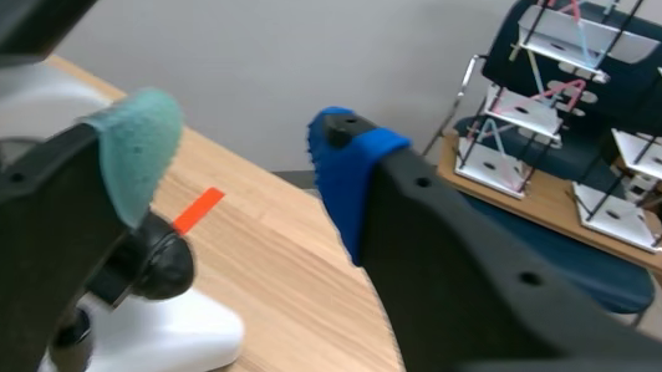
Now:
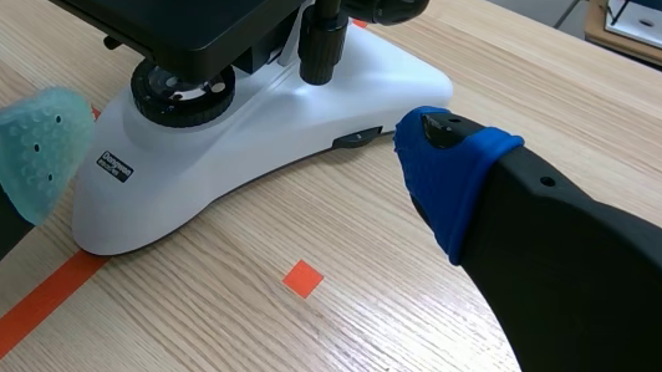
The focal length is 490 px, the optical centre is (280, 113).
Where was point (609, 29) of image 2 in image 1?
[457, 172]
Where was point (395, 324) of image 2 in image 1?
out of view
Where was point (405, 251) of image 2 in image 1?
out of view
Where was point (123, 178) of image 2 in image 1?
out of view
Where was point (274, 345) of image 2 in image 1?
out of view
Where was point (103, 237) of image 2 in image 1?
out of view
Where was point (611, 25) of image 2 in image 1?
[459, 169]
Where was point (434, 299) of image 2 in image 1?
out of view
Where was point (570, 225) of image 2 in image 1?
on the gripper
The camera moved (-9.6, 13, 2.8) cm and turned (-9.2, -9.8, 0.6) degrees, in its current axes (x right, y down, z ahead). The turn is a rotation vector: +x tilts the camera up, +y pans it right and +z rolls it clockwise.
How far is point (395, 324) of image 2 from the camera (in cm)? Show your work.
In image 1: out of view, so can't triangulate
Depth by eye ≈ 29.4 cm
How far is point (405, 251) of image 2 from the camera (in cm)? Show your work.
In image 1: out of view, so can't triangulate
Depth by eye ≈ 32.7 cm
